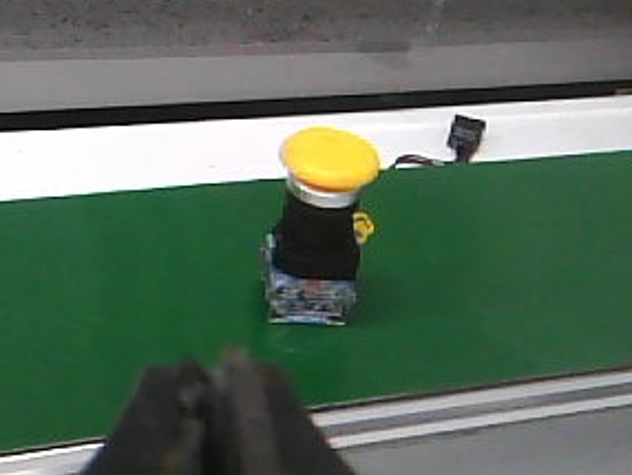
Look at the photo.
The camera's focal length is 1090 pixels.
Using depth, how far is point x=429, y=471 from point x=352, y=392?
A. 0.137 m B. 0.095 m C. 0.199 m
B
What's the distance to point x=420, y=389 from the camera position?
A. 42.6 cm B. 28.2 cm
A
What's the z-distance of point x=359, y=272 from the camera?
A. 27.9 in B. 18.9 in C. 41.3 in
B
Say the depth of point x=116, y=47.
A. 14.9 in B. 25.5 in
B
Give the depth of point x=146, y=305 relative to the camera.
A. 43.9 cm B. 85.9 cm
A
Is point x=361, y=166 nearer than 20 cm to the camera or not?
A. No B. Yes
A
